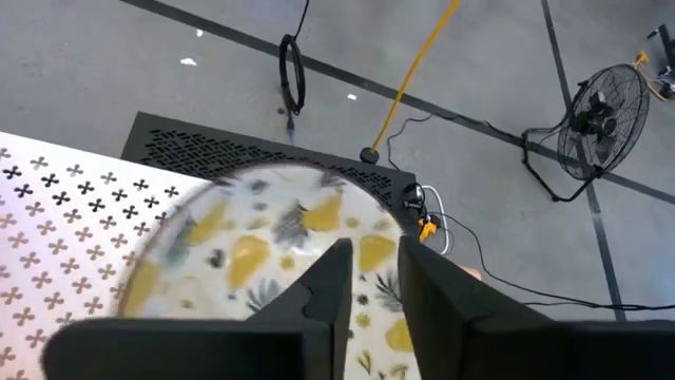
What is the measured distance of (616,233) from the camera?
5.996ft

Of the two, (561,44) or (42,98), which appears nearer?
(42,98)

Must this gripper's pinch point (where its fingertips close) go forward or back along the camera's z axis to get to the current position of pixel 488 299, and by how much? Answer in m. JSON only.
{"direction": "back", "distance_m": 0.044}

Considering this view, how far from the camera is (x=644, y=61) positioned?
282.9 centimetres

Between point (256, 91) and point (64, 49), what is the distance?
0.647m

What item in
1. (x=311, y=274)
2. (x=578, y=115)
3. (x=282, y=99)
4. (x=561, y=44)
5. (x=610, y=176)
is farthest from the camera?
(x=561, y=44)

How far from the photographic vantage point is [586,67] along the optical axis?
2522 mm

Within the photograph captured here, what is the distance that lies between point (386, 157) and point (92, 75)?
3.756ft

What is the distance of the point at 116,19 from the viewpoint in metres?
1.267

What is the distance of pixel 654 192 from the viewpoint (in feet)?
6.914

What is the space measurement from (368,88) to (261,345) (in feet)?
5.614

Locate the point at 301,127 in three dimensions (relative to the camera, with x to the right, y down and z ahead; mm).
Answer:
(-156, -267, 1425)

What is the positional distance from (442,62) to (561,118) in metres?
0.894

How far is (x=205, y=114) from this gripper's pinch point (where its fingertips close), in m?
1.285

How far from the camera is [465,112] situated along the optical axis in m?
1.859

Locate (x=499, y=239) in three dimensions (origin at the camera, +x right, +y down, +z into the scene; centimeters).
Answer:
(74.0, 21.9, 156.4)

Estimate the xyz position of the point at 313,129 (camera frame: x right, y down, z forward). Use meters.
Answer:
(-0.104, -0.262, 1.445)

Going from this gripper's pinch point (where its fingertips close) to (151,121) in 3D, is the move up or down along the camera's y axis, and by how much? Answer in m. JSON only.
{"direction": "up", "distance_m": 0.168}

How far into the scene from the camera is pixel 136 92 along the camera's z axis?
117.9cm

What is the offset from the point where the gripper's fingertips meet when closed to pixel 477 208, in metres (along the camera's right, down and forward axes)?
(0.640, 0.061, 1.490)

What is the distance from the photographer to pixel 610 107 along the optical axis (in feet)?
5.180

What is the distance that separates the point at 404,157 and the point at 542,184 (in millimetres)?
847

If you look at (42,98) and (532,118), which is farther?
(532,118)

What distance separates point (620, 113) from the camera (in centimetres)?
154.4

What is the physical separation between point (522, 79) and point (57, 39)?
2.390m

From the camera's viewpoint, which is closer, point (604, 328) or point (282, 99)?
point (604, 328)

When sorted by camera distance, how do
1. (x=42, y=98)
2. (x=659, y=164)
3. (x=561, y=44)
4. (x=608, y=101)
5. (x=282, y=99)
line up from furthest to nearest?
(x=561, y=44)
(x=659, y=164)
(x=608, y=101)
(x=282, y=99)
(x=42, y=98)
